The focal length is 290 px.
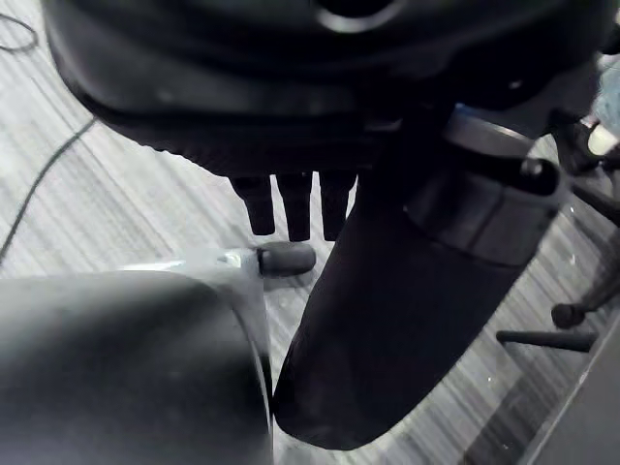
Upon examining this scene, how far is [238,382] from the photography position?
0.072m

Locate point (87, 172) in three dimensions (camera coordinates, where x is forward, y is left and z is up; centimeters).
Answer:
(55.7, 44.8, 13.5)

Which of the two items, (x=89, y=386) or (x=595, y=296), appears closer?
(x=89, y=386)

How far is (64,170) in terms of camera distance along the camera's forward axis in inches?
21.63

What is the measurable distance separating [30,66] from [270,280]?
655 mm

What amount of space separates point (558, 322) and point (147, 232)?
0.988 meters

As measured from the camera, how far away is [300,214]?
0.165 meters

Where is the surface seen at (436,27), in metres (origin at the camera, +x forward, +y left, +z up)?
(0.040, -0.016, 0.030)

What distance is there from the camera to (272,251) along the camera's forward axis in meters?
0.608

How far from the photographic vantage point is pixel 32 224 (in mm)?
529

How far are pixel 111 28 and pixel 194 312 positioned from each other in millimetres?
56

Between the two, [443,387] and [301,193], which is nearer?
[301,193]

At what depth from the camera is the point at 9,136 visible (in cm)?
54.8

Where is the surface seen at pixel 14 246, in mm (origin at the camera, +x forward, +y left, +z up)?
(519, 554, -4)

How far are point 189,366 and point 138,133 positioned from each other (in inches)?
1.98

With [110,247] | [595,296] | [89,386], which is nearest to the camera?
[89,386]

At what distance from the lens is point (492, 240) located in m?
0.044

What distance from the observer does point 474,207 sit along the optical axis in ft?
0.141

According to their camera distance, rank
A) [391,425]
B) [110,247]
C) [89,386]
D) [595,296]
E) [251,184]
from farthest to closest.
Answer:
1. [595,296]
2. [110,247]
3. [251,184]
4. [391,425]
5. [89,386]

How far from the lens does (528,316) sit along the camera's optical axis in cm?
74.0

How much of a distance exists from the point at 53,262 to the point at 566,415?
849 millimetres

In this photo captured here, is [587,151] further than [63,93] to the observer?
Yes

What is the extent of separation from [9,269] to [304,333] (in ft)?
2.322
